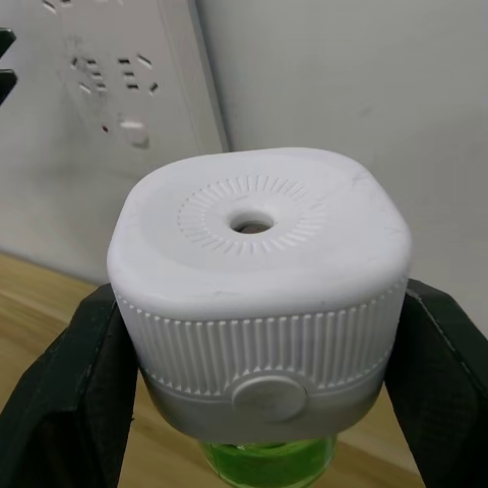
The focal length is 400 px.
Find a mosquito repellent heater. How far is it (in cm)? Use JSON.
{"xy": [256, 305], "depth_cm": 6.0}
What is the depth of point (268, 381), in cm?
6.6
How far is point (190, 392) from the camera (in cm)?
7.1
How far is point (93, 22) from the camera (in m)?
0.20
